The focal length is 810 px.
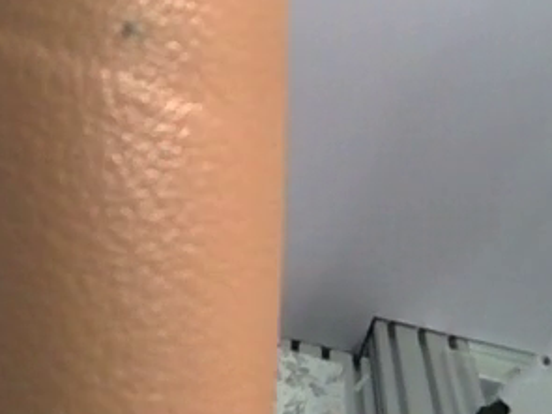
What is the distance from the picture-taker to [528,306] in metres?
0.863

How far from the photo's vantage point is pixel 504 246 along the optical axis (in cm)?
83.3

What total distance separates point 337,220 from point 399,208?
0.058 metres

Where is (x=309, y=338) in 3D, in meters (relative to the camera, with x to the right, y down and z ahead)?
(0.029, 0.136, 0.883)

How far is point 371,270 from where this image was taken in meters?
0.847

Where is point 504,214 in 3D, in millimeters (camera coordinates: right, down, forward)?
(203, 5, 818)

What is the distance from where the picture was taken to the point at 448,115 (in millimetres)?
776

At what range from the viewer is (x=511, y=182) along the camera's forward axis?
31.63 inches

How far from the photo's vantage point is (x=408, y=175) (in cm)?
80.2

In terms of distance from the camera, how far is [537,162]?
2.608 feet

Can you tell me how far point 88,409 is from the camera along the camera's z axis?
0.060 m

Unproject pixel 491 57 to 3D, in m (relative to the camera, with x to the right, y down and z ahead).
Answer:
(0.178, -0.130, 0.752)

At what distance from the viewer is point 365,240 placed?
0.831 meters
